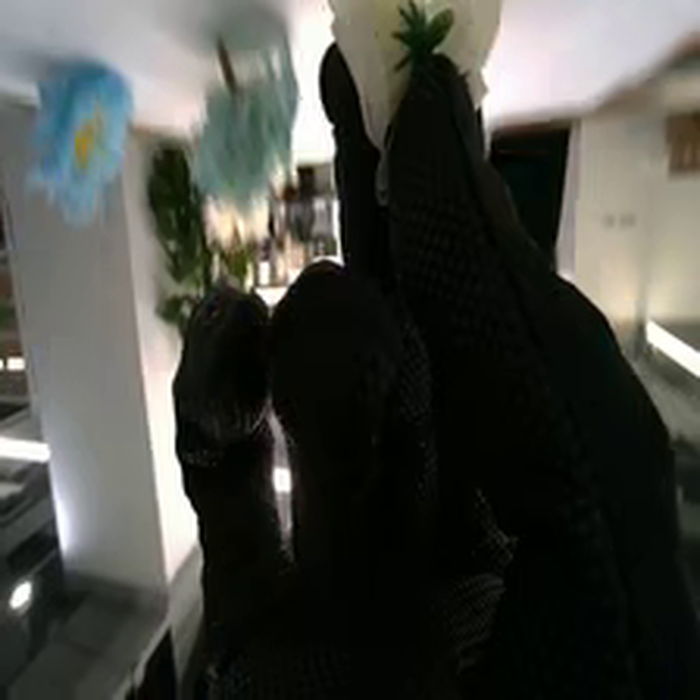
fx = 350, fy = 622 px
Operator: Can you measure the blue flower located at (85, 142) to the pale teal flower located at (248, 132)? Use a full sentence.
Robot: The distance of the blue flower located at (85, 142) from the pale teal flower located at (248, 132) is about 7.4 cm.
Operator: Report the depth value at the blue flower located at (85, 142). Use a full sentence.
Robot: From the viewpoint of this photo, the blue flower located at (85, 142) is 14.1 cm away.
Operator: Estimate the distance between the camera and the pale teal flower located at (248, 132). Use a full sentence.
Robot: The camera sees the pale teal flower located at (248, 132) at a depth of 12.2 cm.
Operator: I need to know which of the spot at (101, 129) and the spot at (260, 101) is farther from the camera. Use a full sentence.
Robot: Comparing the spot at (101, 129) with the spot at (260, 101), the object at greater depth is the spot at (101, 129).
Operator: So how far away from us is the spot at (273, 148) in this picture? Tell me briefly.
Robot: The depth at the spot at (273, 148) is 12.6 cm.
